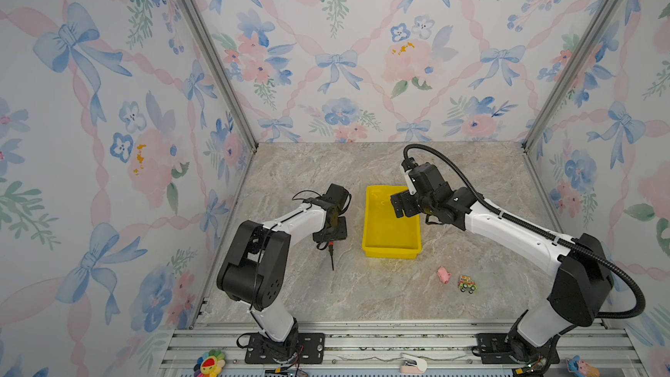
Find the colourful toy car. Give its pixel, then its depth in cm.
(464, 283), 84.0 cm
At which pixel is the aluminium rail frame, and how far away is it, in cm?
(358, 355), 75.4 cm
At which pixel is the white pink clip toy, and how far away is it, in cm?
(411, 365), 71.5 cm
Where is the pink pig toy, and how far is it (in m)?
(442, 273), 0.860 m
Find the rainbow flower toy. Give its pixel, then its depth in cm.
(210, 364), 72.4 cm
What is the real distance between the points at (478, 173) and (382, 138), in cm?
41.8
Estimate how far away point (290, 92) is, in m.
1.07
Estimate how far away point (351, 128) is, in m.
1.20
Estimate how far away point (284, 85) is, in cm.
104.3
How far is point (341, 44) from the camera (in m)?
0.93
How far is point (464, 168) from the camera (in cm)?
114.7
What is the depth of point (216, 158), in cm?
99.5
